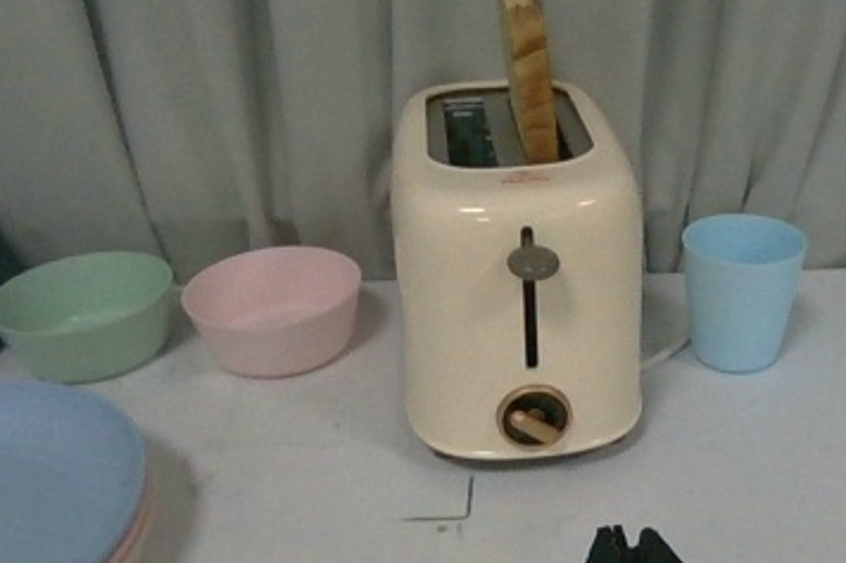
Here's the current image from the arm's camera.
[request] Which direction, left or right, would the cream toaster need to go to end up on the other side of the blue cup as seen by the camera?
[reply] right
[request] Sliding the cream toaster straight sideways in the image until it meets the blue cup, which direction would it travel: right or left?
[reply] right
